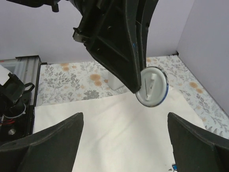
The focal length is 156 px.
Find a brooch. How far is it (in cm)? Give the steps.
Location: (152, 92)
Endpoints: (148, 106), (157, 67)
Size in the image = √((157 − 148)² + (106 − 67)²) = 40 px
True size ≈ 4.4 cm
Distance = focal length × true size / size in the image = 156 × 4.4 / 40 = 17.2 cm
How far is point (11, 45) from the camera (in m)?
0.656
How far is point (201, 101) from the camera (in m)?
0.654
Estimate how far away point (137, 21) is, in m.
0.183
